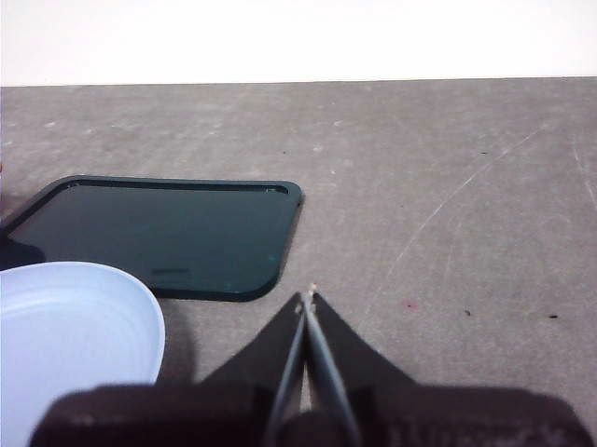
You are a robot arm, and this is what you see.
The lateral move that lines the hand up with the black tray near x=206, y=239 is 3.3 in to the left.
The plate near x=84, y=323 lies roughly 8.7 in from the fingertips.
